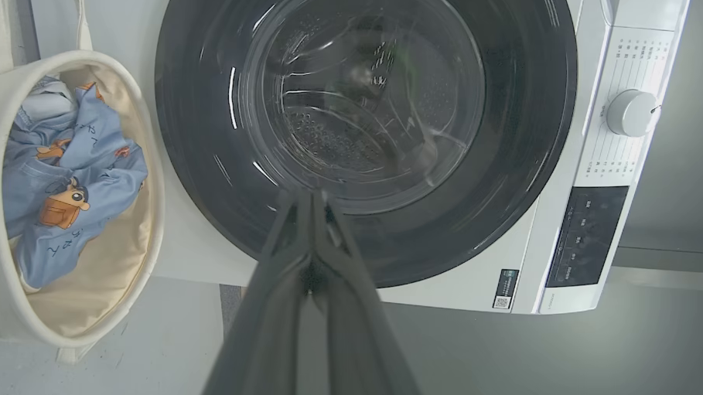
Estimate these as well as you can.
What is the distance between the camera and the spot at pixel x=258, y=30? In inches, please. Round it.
The spot at pixel x=258, y=30 is at a depth of 19 inches.
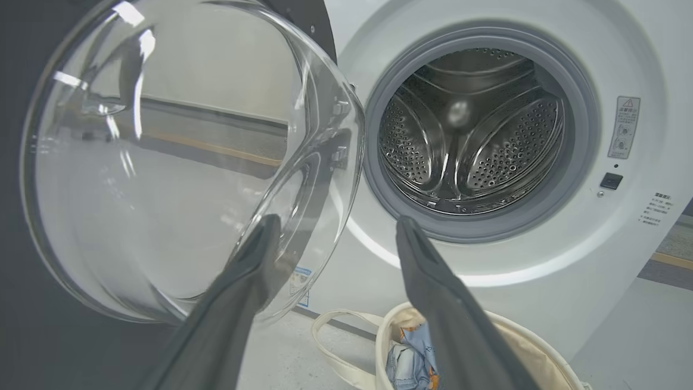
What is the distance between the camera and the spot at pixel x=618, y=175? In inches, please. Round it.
The spot at pixel x=618, y=175 is at a depth of 16 inches.
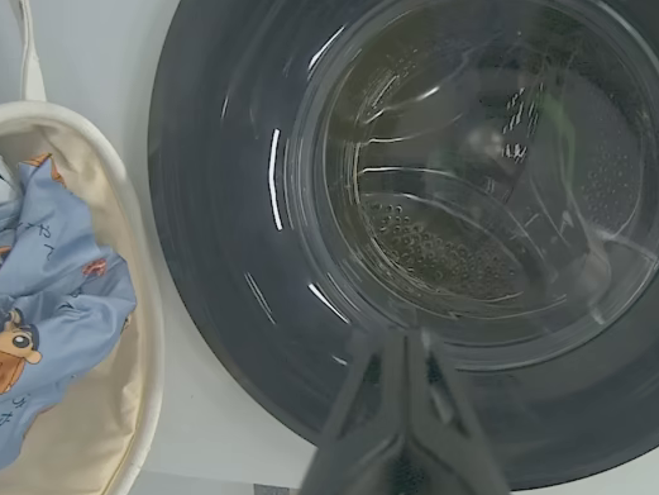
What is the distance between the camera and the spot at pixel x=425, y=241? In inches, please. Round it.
The spot at pixel x=425, y=241 is at a depth of 21 inches.
